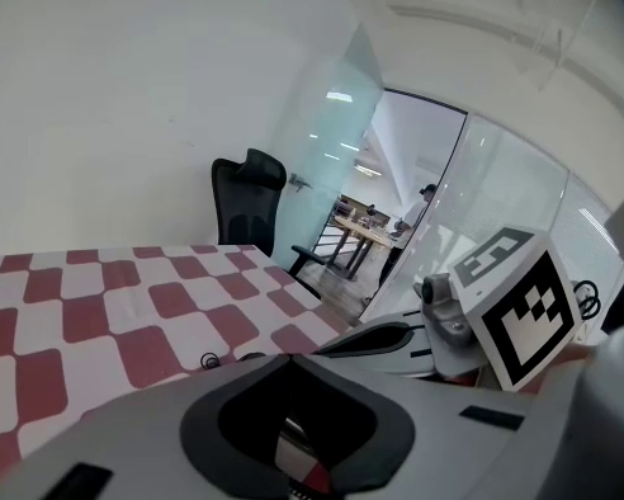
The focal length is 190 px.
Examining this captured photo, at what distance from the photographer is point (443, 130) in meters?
1.86

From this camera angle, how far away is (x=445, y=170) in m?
1.55

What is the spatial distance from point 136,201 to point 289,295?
0.81 meters

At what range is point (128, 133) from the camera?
489 mm

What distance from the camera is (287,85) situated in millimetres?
949

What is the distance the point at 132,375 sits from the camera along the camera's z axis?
0.13 meters

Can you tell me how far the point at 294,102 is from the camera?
105.2cm

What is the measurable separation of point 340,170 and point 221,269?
173.2cm

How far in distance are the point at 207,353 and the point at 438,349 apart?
0.838 feet

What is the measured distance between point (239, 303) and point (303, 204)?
141.1cm

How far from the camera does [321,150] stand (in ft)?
4.84

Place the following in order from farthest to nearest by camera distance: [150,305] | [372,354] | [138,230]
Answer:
1. [138,230]
2. [150,305]
3. [372,354]

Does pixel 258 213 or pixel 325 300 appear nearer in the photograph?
pixel 258 213

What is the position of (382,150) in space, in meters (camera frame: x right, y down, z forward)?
(1.195, -1.659, 2.983)

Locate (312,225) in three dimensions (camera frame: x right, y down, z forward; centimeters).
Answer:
(0.8, -25.3, 195.4)

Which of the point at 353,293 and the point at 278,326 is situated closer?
the point at 278,326

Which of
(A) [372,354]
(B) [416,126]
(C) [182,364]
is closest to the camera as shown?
(A) [372,354]

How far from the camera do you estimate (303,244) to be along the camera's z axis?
2.02 metres

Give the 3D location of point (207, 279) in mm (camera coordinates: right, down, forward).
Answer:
(-211, 60, 349)

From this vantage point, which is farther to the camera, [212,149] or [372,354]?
[212,149]

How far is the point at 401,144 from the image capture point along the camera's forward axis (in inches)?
106.23

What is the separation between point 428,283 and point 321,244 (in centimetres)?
313.5

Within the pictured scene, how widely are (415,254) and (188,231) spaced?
186.1 centimetres
